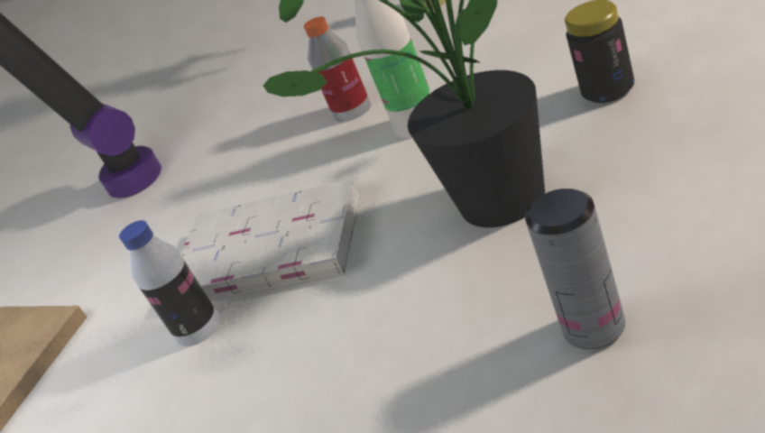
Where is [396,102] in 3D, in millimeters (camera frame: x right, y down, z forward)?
(17, -138, 1064)

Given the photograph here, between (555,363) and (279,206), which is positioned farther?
(279,206)

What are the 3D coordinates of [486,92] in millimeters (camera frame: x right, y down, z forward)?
(103, -123, 875)

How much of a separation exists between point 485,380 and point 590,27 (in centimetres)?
41.9

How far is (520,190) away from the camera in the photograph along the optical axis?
0.87 metres

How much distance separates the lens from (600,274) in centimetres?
68.2

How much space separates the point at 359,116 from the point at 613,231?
456 millimetres

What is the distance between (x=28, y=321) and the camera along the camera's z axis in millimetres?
1030

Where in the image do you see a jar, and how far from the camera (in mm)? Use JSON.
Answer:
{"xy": [599, 50], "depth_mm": 958}

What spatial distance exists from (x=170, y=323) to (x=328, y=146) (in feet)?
1.15

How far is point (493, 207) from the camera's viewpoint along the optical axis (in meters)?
0.87

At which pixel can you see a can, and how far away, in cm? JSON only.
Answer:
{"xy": [576, 267], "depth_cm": 67.0}

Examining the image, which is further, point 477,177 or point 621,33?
point 621,33

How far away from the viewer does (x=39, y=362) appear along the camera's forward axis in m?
0.97

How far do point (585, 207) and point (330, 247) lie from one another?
34.0 centimetres

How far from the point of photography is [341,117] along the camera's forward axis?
1.18 metres

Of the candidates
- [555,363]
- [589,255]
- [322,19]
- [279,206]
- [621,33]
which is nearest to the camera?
[589,255]

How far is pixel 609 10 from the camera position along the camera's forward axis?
0.95 meters

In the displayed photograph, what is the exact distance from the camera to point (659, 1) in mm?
1143
